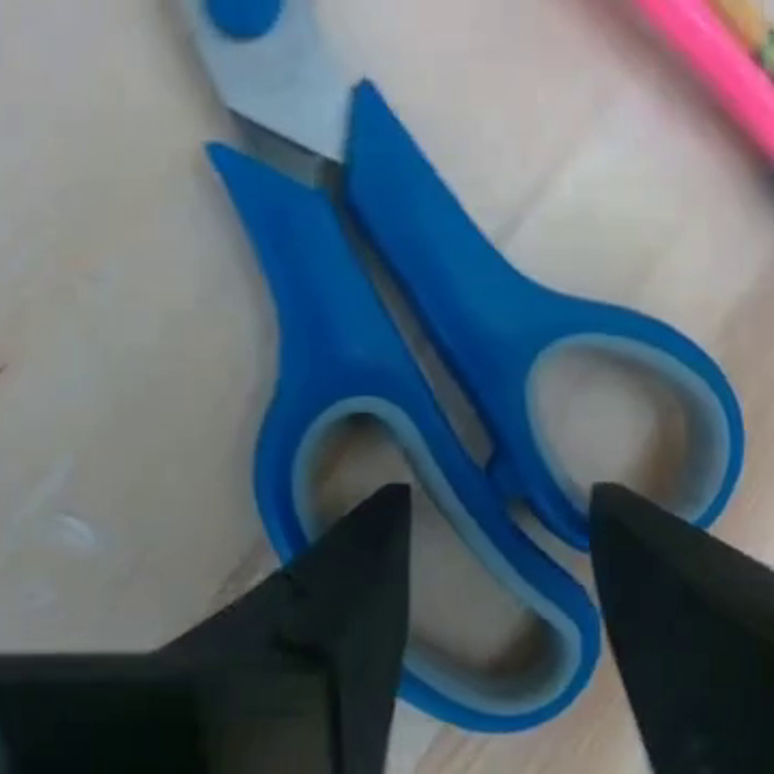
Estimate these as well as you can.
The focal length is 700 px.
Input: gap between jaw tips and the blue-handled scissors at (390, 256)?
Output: 4.3 centimeters.
